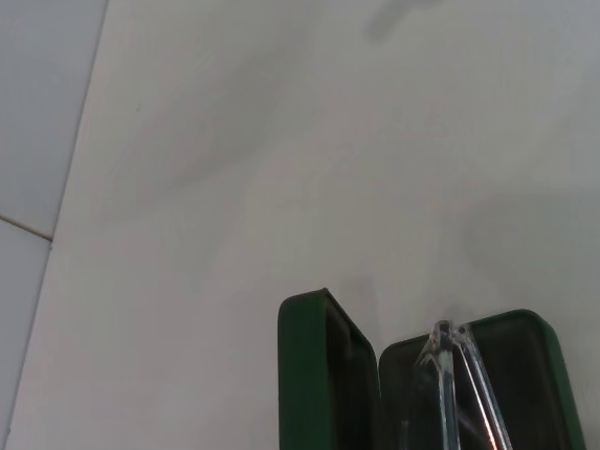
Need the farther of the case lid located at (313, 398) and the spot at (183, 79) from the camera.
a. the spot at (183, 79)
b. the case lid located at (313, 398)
a

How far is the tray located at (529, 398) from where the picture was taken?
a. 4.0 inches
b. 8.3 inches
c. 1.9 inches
b

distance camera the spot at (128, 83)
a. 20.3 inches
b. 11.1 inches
a

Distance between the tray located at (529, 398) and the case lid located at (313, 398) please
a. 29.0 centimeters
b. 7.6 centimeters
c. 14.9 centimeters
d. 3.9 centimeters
b

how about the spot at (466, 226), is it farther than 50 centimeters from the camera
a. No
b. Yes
a

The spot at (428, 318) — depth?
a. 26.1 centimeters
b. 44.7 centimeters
a

